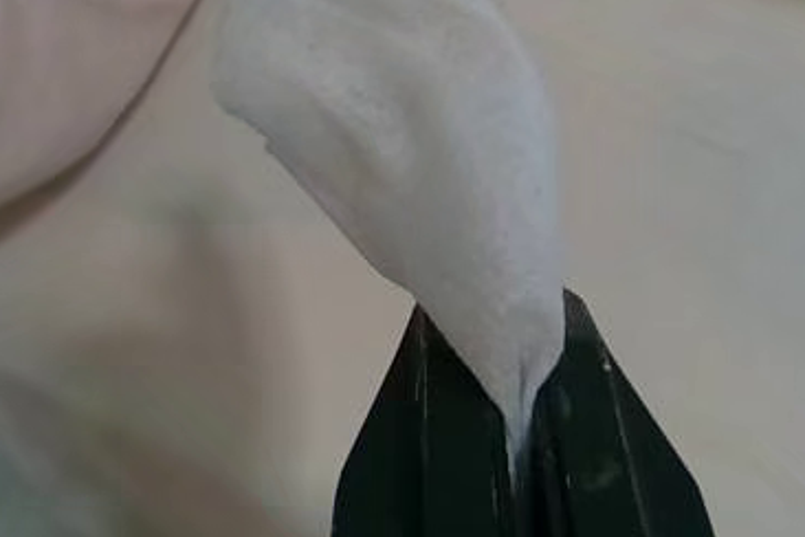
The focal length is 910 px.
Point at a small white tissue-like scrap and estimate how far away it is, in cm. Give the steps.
Position in the image: (386, 80)
Endpoints: (316, 201), (522, 47)
Span in the image = sqrt((522 - 316)^2 + (201 - 47)^2) = 257 px
Actual span: about 2.5 cm
Depth = focal length * actual span / span in the image = 910 * 2.5 / 257 = 8.9 cm
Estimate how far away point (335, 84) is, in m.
0.086
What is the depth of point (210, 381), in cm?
35.4
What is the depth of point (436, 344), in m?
0.081
